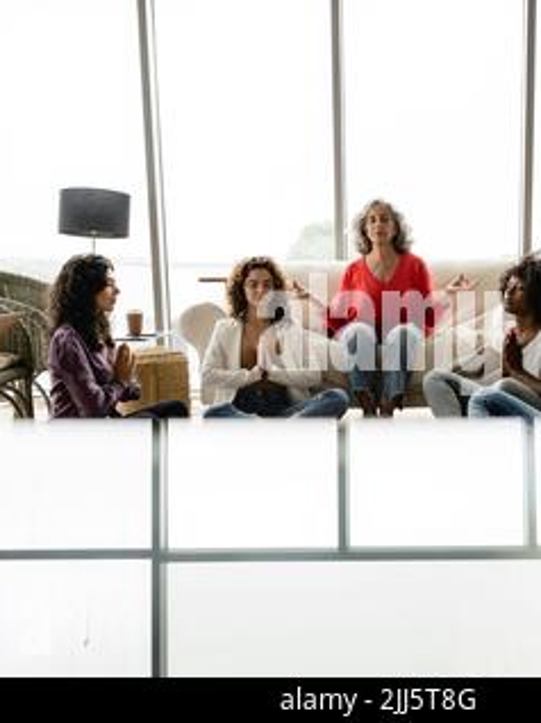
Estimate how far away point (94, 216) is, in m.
4.250
